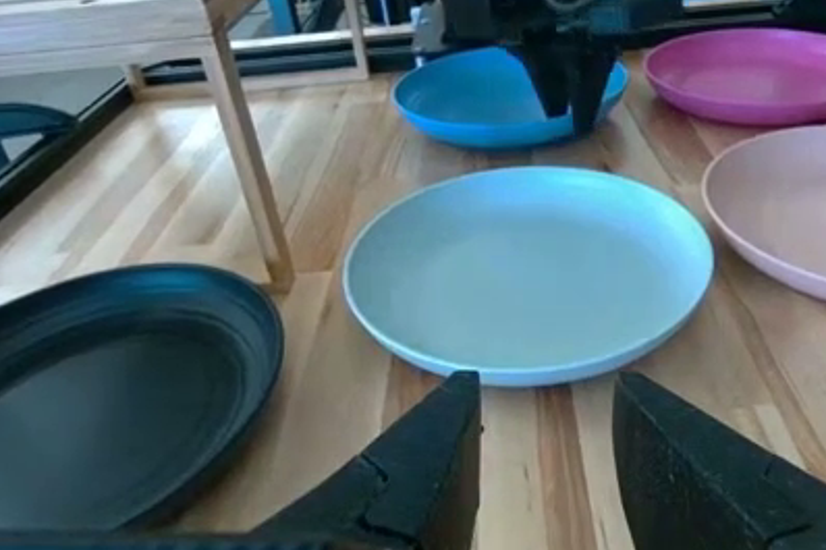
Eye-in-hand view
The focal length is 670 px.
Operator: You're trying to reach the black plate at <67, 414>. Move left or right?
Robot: That's left.
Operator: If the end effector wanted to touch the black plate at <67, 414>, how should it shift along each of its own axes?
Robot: Go 8.5 inches left, 4.4 inches down and 7.2 inches forward.
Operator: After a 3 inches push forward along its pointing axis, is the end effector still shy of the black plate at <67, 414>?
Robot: Yes
